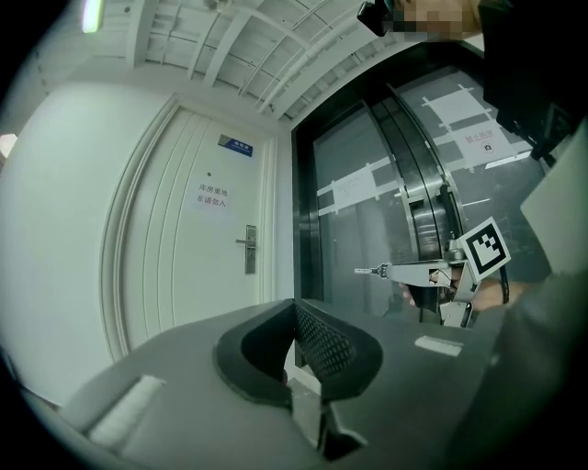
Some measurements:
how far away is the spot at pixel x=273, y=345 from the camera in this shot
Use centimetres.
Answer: That's 7.6 cm.
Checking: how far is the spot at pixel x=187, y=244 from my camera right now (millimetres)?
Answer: That's 678 mm.
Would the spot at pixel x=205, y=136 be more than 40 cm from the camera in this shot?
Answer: yep
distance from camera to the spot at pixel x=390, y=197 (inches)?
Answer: The spot at pixel x=390, y=197 sits about 27.9 in away.
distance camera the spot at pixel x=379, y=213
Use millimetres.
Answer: The depth is 754 mm.
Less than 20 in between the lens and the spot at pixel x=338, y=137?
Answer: nope
